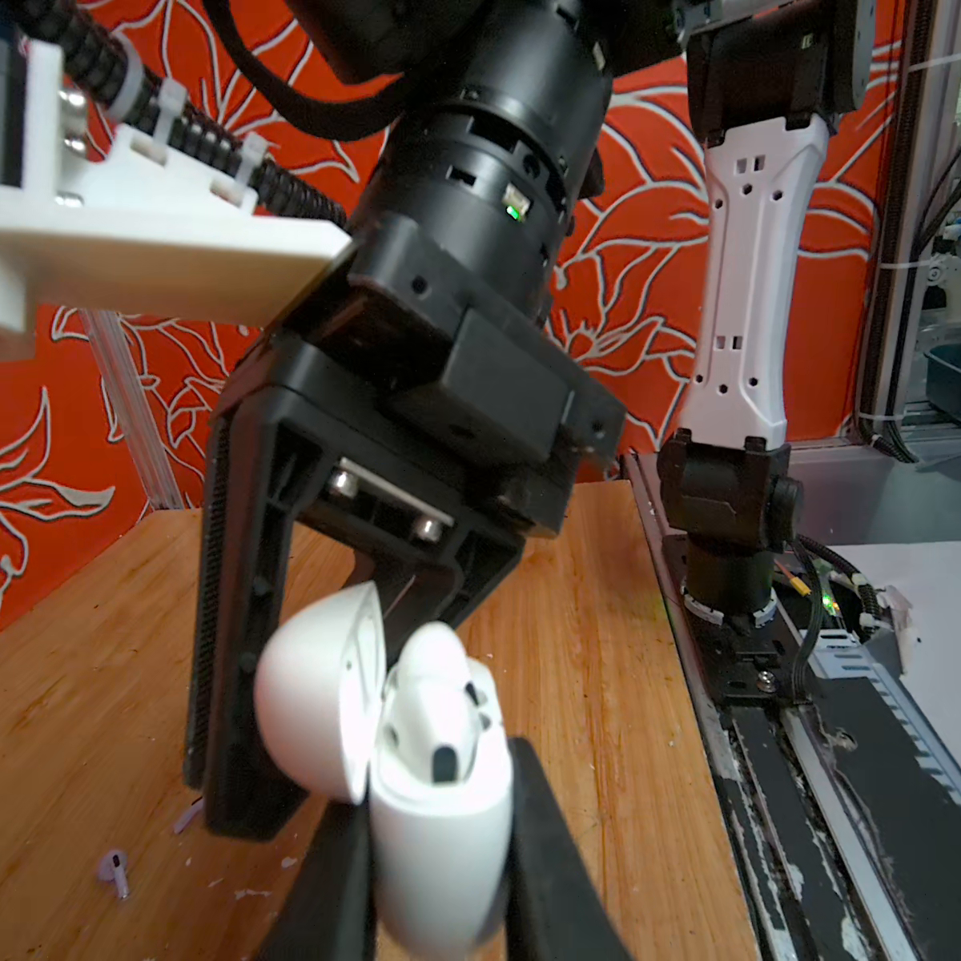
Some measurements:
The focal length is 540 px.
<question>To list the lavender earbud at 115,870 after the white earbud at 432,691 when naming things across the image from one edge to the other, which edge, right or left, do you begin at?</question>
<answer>right</answer>
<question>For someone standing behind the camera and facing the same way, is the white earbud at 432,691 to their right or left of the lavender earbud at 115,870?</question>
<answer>right</answer>
